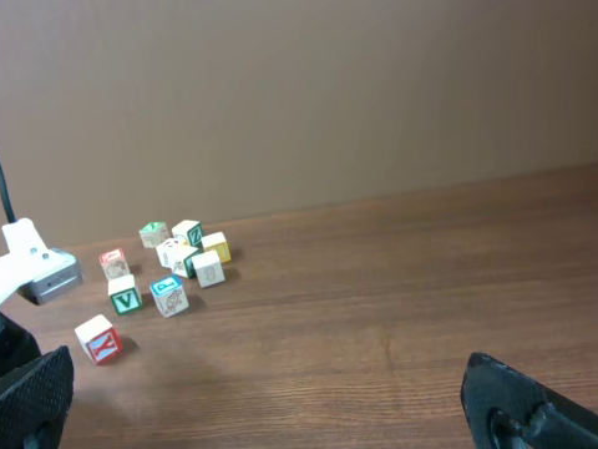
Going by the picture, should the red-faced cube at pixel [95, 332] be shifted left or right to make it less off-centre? Right
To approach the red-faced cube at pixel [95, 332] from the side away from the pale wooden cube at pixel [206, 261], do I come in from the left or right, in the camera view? Left
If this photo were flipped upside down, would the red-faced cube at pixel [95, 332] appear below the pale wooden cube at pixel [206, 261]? No
